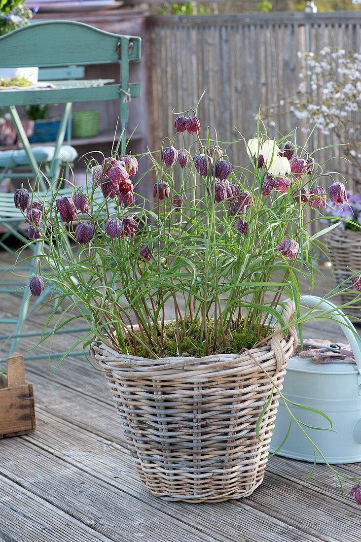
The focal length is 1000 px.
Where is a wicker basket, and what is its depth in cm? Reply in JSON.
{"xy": [199, 417], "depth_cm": 174.2}
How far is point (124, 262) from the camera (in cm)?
178.5
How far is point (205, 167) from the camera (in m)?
1.681
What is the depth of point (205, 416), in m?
1.742
